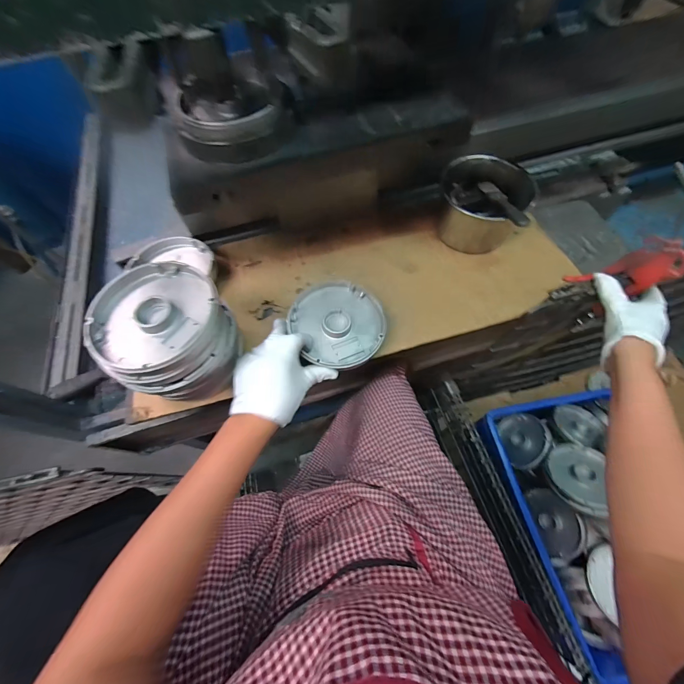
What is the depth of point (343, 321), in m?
0.441
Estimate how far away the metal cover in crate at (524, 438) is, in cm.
78.1
